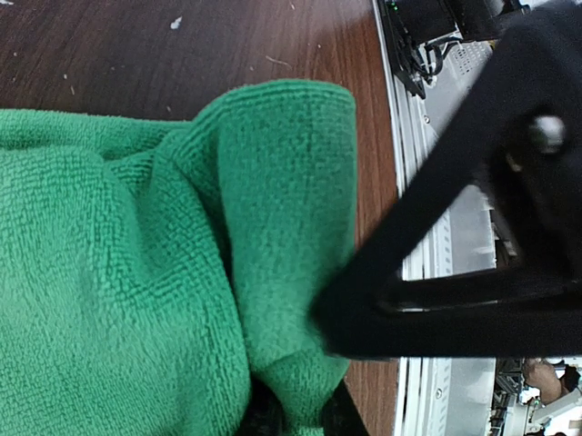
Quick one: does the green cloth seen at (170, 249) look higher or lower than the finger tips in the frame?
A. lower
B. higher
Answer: B
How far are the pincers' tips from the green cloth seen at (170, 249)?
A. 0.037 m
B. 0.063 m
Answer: B
